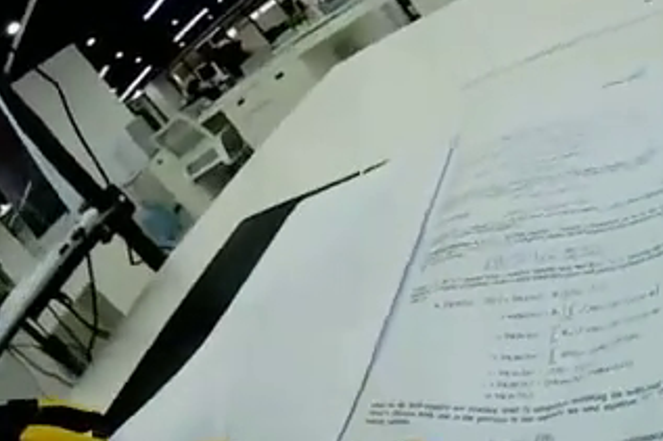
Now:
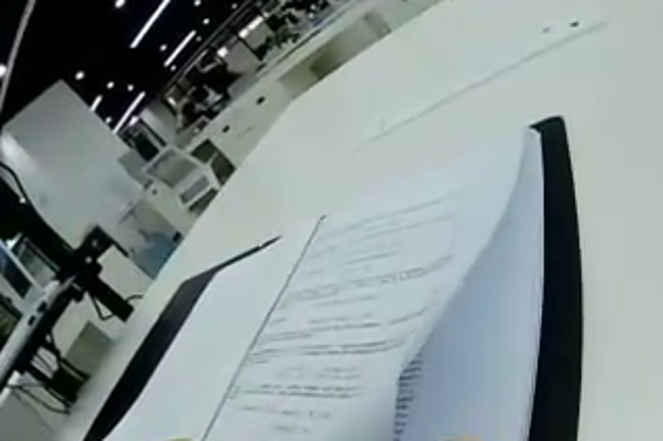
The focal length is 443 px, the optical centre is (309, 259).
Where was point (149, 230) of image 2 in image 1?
[150, 201]
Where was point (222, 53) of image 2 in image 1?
[232, 33]
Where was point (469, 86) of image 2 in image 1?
[581, 38]
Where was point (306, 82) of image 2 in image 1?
[330, 59]
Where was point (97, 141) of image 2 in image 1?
[103, 108]
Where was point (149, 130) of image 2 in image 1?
[152, 105]
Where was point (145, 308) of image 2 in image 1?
[187, 252]
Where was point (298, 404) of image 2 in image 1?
[531, 292]
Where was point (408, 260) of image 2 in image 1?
[605, 157]
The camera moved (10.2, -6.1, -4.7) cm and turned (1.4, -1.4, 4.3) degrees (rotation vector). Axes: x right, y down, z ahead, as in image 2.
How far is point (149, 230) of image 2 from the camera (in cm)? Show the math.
Match in image 1: (150, 201)
Lens distortion: too large to triangulate
Depth ~ 424.9 cm
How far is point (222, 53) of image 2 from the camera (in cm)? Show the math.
Match in image 1: (232, 33)
Lens distortion: too large to triangulate
Depth ~ 523.1 cm
